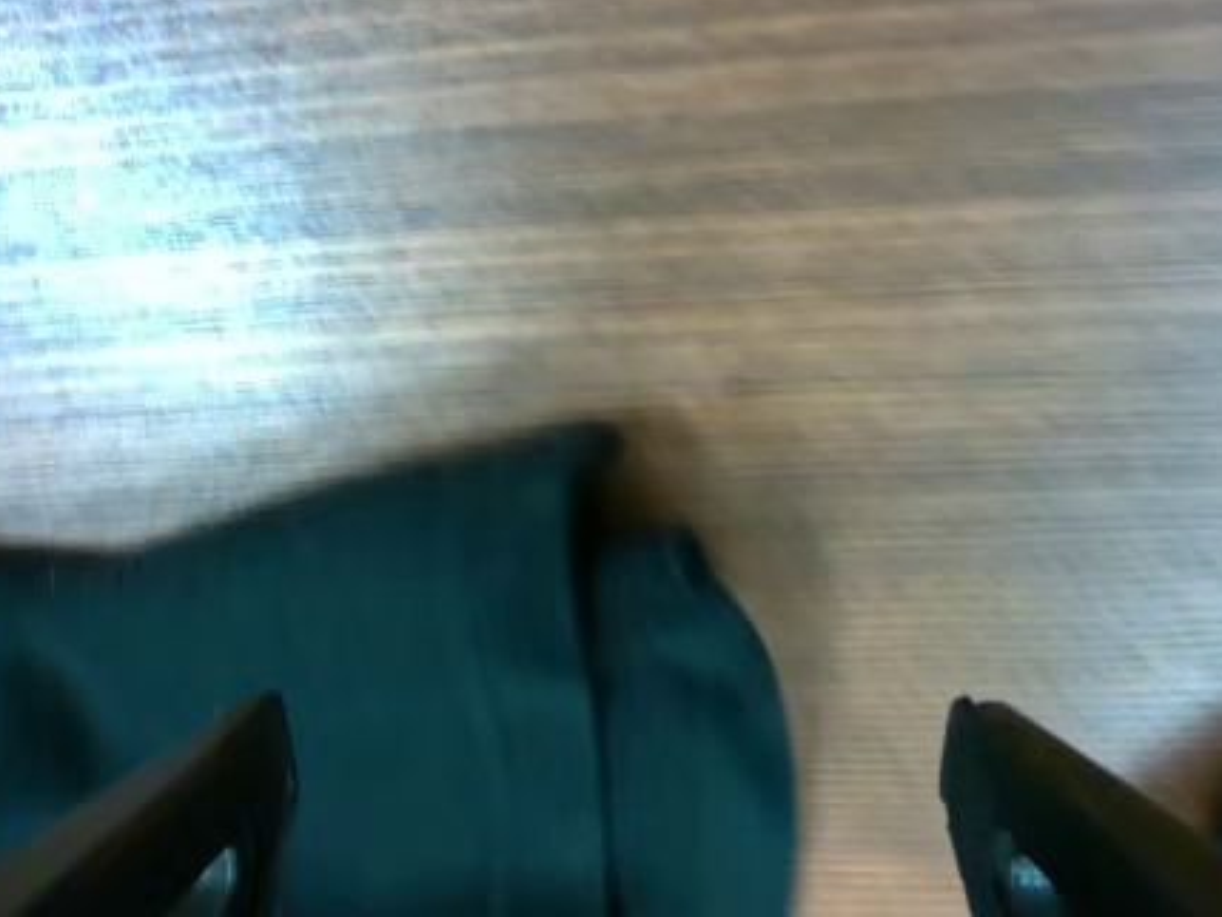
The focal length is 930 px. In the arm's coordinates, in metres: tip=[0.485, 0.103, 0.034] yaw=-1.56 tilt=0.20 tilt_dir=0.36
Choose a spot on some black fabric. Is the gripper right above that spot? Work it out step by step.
Black fabric: at (517, 664)
Going straight down, the gripper lands at: (657, 578)
Error right in the picture ≈ -0.021 m
Error up in the picture ≈ -0.015 m
Picture right, in the arm's axes = (cos(yaw), sin(yaw)) = (cos(-1.56), sin(-1.56)) = (0.011, -1.000)
Picture up, in the arm's axes = (-sin(yaw), cos(yaw)) = (1.000, 0.011)
Move = error right × picture right + error up × picture up = -0.021 × (0.011, -1.000) + (-0.015) × (1.000, 0.011) = (-0.015, 0.021) m
New position = tip + move = (0.485, 0.103) + (-0.015, 0.021) = (0.470, 0.124) m
Length of the move = √((-0.015)² + 0.021²) = 0.026 m
Lined up (within 0.02 m)? 0.026 ≥ 0.02, so no
